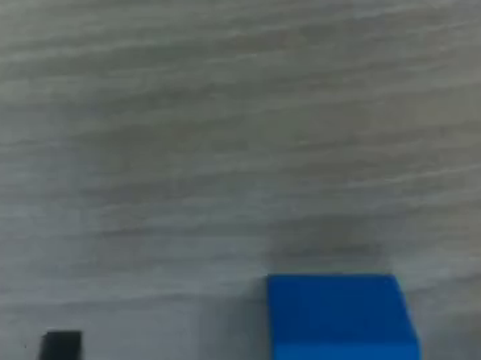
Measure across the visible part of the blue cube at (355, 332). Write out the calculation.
Real span ≈ 2.5 cm
Endpoints: (272, 332), (414, 332)
Apparent span = 414 − 272 = 142 px
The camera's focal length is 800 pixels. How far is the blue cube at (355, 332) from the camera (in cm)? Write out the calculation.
Distance = focal length × real span ÷ apparent span = 800 × 2.5 ÷ 142 = 14.1 cm
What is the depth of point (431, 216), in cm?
16.0
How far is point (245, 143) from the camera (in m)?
0.162
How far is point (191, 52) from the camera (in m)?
0.159
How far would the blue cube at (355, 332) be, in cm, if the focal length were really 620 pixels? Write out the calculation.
Distance = focal length × real span ÷ apparent span = 620 × 2.5 ÷ 142 = 10.9 cm
